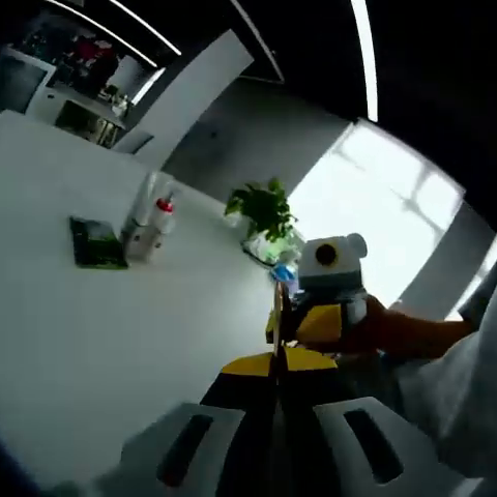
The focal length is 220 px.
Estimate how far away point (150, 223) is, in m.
0.393
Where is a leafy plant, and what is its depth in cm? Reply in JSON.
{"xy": [262, 204], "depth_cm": 114.7}
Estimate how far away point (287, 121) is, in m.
2.821
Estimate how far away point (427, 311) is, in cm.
200.8
